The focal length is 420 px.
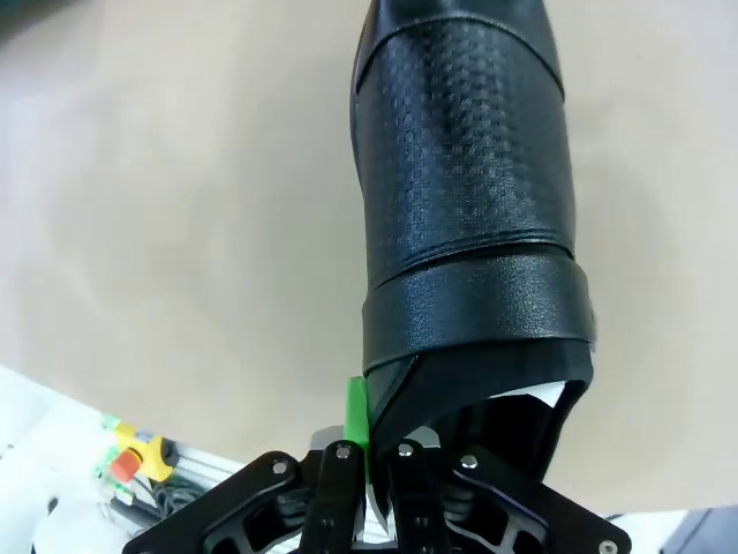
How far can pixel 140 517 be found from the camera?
597mm

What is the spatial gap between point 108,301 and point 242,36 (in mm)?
232

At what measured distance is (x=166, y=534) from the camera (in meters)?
0.07

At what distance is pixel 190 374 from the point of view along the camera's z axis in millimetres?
305

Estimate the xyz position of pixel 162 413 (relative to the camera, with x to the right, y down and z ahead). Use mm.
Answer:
(-184, 114, 330)

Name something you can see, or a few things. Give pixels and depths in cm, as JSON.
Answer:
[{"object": "glossy black shoe", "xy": [462, 195], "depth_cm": 10.7}]

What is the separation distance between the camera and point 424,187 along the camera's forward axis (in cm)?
11.1

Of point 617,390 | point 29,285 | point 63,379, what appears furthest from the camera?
point 63,379

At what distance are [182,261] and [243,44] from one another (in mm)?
150

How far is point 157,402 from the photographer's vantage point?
12.84 inches

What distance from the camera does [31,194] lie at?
0.29 meters

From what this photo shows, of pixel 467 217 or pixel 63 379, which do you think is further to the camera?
pixel 63 379

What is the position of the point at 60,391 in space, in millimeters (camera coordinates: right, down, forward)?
(-343, 118, 366)

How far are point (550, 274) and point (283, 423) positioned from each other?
0.25 m

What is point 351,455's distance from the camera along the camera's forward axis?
0.327ft

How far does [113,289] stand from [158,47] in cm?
18.9

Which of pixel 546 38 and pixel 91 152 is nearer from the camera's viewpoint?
pixel 546 38

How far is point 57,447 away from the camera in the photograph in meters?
0.46
